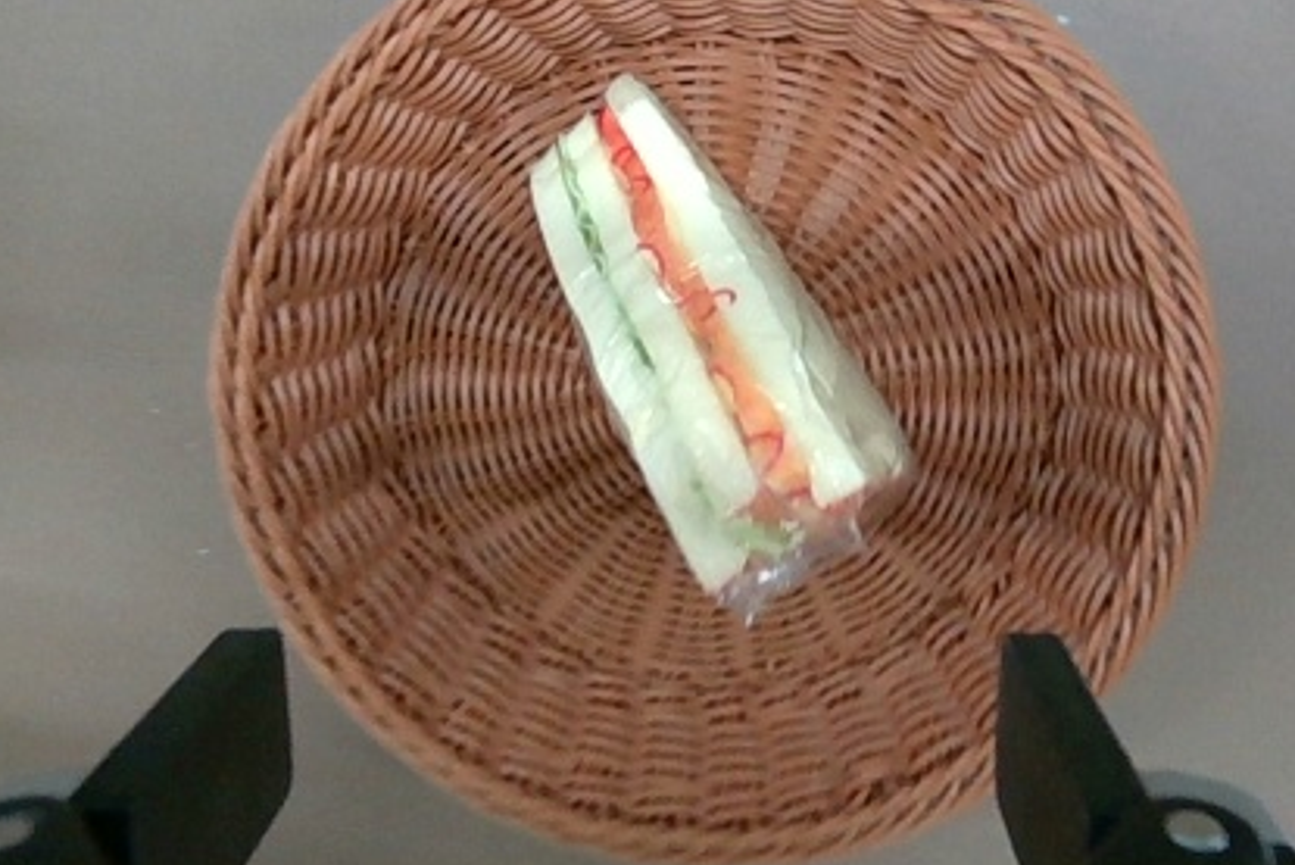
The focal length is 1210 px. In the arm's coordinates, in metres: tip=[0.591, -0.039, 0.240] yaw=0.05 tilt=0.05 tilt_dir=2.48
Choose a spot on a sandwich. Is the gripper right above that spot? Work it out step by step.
Sandwich: pixel (709, 341)
Spot straight below the gripper: (708, 416)
Error right in the picture ≈ 0.000 m
Error up in the picture ≈ 0.015 m
Picture right, in the arm's axes = (cos(yaw), sin(yaw)) = (cos(0.05), sin(0.05)) = (0.999, 0.050)
Picture up, in the arm's axes = (-sin(yaw), cos(yaw)) = (-0.050, 0.999)
Move = error right × picture right + error up × picture up = 0.000 × (0.999, 0.050) + 0.015 × (-0.050, 0.999) = (-0.001, 0.015) m
New position = tip + move = (0.591, -0.039) + (-0.001, 0.015) = (0.590, -0.024) m
Distance to move = √((-0.001)² + 0.015²) = 0.015 m
Lined up (within 0.02 m)? 0.015 < 0.02, so yes
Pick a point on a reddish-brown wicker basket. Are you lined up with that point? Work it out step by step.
Reddish-brown wicker basket: pixel (422, 435)
Spot straight below the gripper: (708, 416)
Error right in the picture ≈ -0.102 m
Error up in the picture ≈ -0.035 m
Picture right, in the arm's axes = (cos(yaw), sin(yaw)) = (cos(0.05), sin(0.05)) = (0.999, 0.050)
Picture up, in the arm's axes = (-sin(yaw), cos(yaw)) = (-0.050, 0.999)
Move = error right × picture right + error up × picture up = -0.102 × (0.999, 0.050) + (-0.035) × (-0.050, 0.999) = (-0.100, -0.040) m
New position = tip + move = (0.591, -0.039) + (-0.100, -0.040) = (0.491, -0.079) m
Distance to move = √((-0.100)² + (-0.040)²) = 0.108 m
Lined up (within 0.02 m)? 0.108 ≥ 0.02, so no
